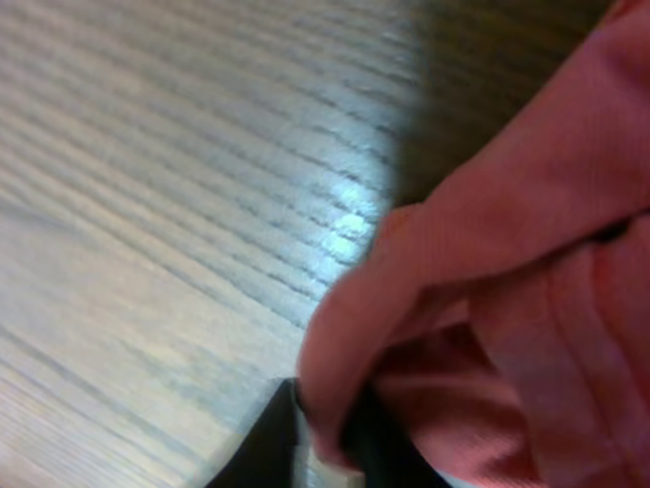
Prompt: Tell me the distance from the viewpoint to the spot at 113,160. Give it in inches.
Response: 4.5 inches

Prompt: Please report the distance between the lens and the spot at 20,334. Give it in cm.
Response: 16.6 centimeters

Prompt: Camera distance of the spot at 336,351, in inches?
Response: 3.7 inches

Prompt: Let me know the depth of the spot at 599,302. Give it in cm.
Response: 7.2 centimeters

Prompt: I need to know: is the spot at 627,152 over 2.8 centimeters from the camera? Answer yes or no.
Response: yes

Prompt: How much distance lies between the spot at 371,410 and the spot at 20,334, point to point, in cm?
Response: 15.4 centimeters

